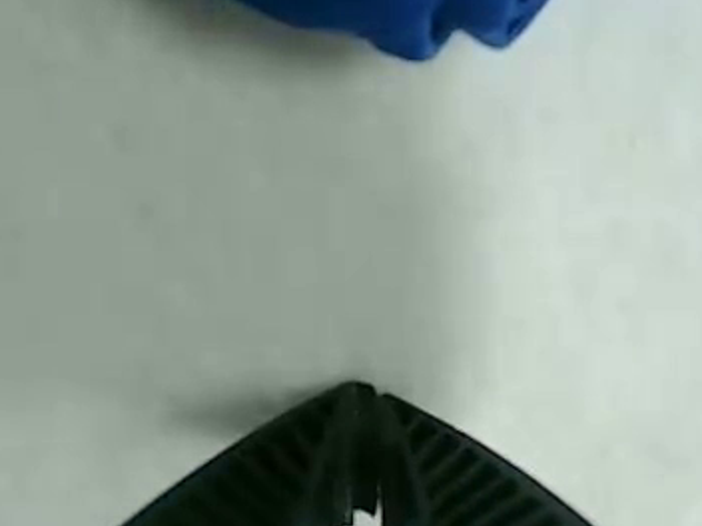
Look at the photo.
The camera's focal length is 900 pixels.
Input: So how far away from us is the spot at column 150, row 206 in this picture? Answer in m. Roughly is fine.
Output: 0.12 m.
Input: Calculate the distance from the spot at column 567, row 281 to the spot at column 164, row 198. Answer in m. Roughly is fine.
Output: 0.06 m.
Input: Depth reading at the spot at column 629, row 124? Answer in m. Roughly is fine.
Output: 0.12 m.
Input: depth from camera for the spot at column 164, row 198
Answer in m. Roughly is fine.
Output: 0.12 m.
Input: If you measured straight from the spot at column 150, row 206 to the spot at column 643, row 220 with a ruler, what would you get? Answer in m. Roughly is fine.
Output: 0.07 m.
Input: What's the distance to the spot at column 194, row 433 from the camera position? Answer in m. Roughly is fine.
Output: 0.14 m.
